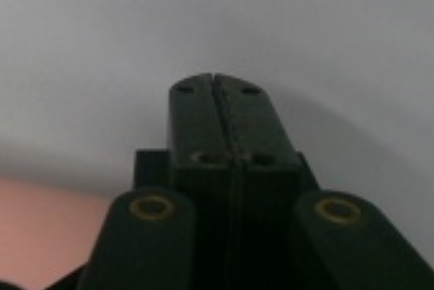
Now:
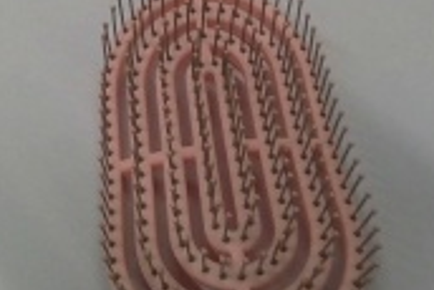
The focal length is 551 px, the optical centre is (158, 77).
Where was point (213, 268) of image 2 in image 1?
out of view
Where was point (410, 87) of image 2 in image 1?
out of view
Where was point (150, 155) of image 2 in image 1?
out of view
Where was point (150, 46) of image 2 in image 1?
out of view
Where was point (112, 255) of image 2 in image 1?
out of view
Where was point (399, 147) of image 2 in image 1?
out of view
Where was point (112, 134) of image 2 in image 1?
out of view
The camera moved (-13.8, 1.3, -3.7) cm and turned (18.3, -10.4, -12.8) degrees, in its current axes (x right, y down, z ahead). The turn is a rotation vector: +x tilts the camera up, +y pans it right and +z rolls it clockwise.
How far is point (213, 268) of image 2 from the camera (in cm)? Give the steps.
Match in image 1: out of view, so can't triangulate
Estimated depth ~ 13.7 cm
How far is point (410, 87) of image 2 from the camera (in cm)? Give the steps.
Match in image 1: out of view, so can't triangulate
Estimated depth ~ 17.8 cm
